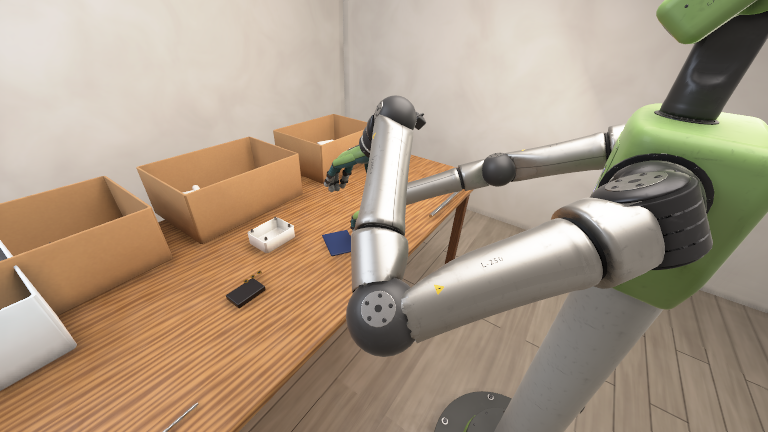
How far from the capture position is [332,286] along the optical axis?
0.934m

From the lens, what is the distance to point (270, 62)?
7.487 feet

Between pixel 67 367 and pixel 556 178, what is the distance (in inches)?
104.23

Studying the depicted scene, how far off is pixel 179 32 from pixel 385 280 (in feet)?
7.059

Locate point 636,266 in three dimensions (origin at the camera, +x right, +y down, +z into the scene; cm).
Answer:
(27.7, 5.5, 33.3)

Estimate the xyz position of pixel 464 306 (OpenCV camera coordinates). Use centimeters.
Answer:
(9.0, 10.2, 34.0)

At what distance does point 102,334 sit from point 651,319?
124.0 centimetres

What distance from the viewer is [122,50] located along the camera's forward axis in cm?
157.6

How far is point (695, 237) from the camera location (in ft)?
1.092

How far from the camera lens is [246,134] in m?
2.320

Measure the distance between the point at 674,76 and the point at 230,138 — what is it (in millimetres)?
2824

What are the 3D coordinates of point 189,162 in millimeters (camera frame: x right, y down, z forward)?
(-806, -222, 1256)

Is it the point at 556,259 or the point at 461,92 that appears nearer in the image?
the point at 556,259

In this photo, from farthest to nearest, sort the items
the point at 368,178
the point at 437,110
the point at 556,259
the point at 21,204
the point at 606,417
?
1. the point at 437,110
2. the point at 606,417
3. the point at 21,204
4. the point at 368,178
5. the point at 556,259

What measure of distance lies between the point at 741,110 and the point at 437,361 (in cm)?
210.3

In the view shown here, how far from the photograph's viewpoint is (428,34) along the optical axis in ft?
7.753

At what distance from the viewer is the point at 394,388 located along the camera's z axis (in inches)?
55.58

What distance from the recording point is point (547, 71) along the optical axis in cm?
203.5

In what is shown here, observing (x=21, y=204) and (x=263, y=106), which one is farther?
(x=263, y=106)

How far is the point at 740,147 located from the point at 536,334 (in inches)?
62.37

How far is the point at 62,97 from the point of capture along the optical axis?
4.778 ft

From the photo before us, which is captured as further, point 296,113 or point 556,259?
point 296,113

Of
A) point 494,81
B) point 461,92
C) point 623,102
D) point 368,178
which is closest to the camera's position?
point 368,178
